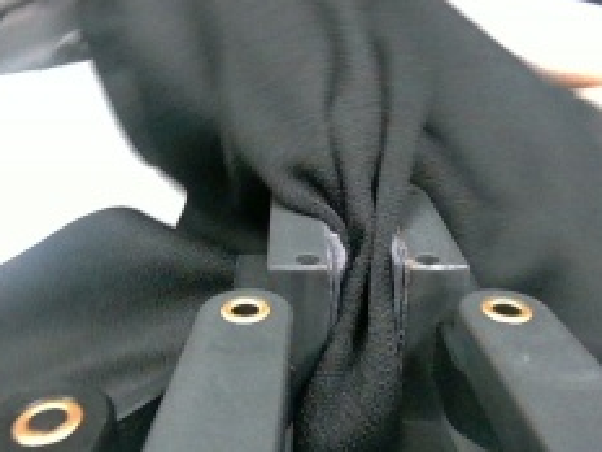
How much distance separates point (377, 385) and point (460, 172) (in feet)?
0.230

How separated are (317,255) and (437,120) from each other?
2.55 inches

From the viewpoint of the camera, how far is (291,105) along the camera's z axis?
0.126 meters

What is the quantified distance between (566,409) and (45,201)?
35.7cm

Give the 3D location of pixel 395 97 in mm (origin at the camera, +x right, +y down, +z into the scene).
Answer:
(22, -29, 130)

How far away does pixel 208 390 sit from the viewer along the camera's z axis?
6.5 centimetres

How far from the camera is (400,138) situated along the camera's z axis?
123mm

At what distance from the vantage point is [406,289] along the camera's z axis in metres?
0.094

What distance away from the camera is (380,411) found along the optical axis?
0.297 feet

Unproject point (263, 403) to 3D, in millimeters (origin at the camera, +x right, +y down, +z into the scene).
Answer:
(-4, 20, 63)

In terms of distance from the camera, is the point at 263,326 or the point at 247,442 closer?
the point at 247,442

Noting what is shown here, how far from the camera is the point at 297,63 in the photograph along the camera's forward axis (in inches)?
5.18

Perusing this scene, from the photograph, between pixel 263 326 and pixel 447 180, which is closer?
pixel 263 326

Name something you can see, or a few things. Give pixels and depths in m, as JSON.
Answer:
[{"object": "black cloth", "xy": [330, 94], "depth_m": 0.128}]

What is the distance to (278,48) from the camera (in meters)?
0.135

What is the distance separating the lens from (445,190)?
0.446 feet

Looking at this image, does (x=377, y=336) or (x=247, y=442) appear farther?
(x=377, y=336)

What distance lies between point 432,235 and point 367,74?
46mm
